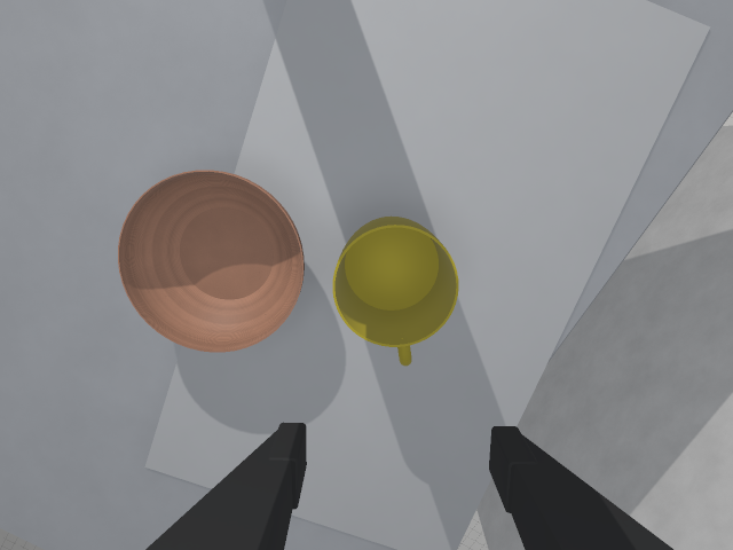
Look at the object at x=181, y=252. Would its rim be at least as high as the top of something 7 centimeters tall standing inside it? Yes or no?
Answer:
no
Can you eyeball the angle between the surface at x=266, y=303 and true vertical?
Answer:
53°
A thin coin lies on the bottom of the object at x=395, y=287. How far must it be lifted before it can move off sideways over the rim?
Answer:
8 centimeters
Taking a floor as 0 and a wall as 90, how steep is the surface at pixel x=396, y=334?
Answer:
89°
